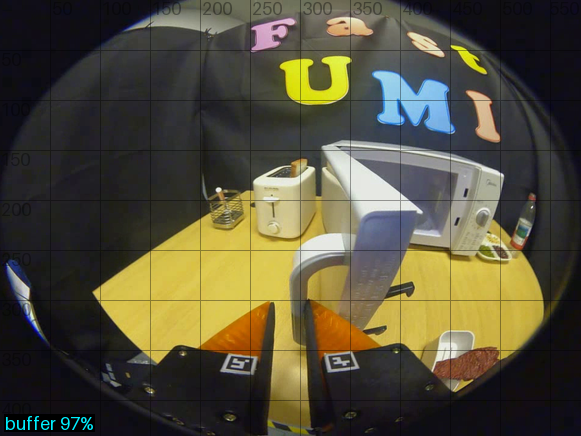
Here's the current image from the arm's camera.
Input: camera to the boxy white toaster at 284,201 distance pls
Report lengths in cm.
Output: Approx. 45 cm
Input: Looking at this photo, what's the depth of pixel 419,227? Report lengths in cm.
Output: Approx. 41 cm
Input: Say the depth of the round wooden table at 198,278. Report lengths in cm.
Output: Approx. 37 cm
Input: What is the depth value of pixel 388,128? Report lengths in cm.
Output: Approx. 66 cm
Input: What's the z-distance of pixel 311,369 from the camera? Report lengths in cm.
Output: Approx. 6 cm
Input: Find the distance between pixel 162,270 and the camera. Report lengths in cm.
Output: Approx. 40 cm
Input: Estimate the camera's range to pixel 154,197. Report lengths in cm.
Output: Approx. 72 cm
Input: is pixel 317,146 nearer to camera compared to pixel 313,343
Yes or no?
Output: No
